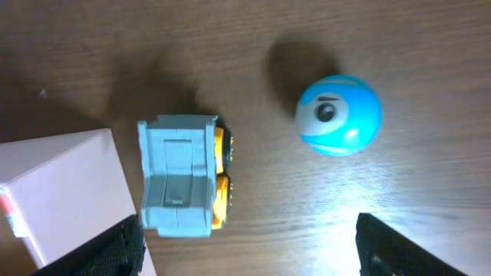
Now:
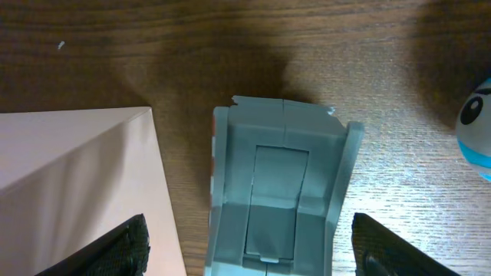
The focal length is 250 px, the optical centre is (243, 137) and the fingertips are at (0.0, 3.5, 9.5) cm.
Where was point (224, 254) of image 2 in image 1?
[152, 201]
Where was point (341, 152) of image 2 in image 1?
[205, 138]
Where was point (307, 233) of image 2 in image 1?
[198, 186]
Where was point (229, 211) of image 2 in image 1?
[155, 180]
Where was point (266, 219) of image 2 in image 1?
[176, 181]
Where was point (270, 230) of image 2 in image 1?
[178, 187]
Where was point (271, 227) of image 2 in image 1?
[179, 185]
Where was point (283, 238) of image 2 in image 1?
[186, 190]
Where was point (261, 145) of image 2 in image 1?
[166, 139]
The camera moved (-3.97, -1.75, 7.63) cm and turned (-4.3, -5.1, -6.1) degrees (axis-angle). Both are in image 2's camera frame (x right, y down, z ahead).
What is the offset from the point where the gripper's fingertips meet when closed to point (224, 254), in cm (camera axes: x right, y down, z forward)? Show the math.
Same point in image 1: (152, 201)
Lens distortion: small
Corrected for the turn = (152, 201) rotated by (4.3, 5.1, 6.1) degrees = (173, 171)
Disparity in y = 171 - 254 = -83 px
Pixels from centre = 171 - 137 = 34 px
Depth = (focal length · move down - pixels from centre · move ahead) / disparity = (250 · (-1.75) - 34 · 7.63) / (-83) = (-437.5 - 259.42) / (-83) = -696.92 / (-83) = 8.4 cm
Right of the camera = (x - centre x) · depth / focal length = (224 - 243) · 8.4 / 250 = -0.6 cm
Down from the camera = (y - centre y) · depth / focal length = (254 - 137) · 8.4 / 250 = 3.9 cm
From the fingertips = (right, down, depth) - fingertips = (-0.6, 3.9, 8.4) - (0.0, 3.5, 9.5) = (-0.6, 0.4, -1.1) cm
Between the fingers? yes
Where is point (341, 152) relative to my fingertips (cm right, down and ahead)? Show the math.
Same point in image 1: (205, 138)
Lens distortion: small
Corrected for the turn = (205, 138) rotated by (4.3, 5.1, 6.1) degrees = (229, 116)
Disparity in x = 229 - 341 = -112 px
Pixels from centre = 229 - 243 = -14 px
Depth = (focal length · move right - pixels from centre · move ahead) / disparity = (250 · (-3.97) - (-14) · 7.63) / (-112) = (-992.5 - (-106.82)) / (-112) = -885.68 / (-112) = 7.9 cm
Right of the camera = (x - centre x) · depth / focal length = (341 - 243) · 7.9 / 250 = 3.1 cm
Down from the camera = (y - centre y) · depth / focal length = (152 - 137) · 7.9 / 250 = 0.5 cm
From the fingertips = (right, down, depth) - fingertips = (3.1, 0.5, 7.9) - (0.0, 3.5, 9.5) = (3.1, -3.0, -1.6) cm
Between the fingers? no
